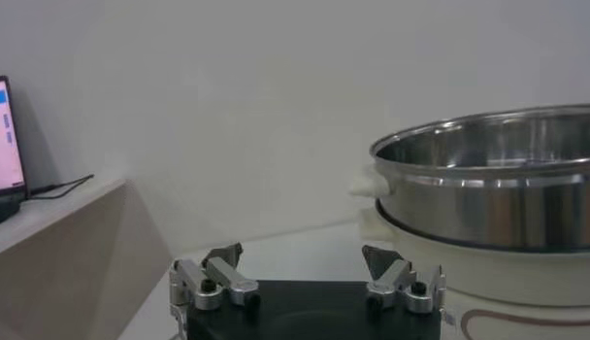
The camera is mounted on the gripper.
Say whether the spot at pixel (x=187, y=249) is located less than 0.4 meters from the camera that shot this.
No.

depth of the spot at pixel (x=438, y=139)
0.48 meters.

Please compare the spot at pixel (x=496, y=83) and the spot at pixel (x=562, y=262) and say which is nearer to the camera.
The spot at pixel (x=562, y=262).

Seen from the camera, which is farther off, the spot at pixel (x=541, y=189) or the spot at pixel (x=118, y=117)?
The spot at pixel (x=118, y=117).

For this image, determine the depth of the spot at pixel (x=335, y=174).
0.71 meters.

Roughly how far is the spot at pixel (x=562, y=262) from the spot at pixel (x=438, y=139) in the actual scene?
0.25 meters.

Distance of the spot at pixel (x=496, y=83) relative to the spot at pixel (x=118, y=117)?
0.80 meters.

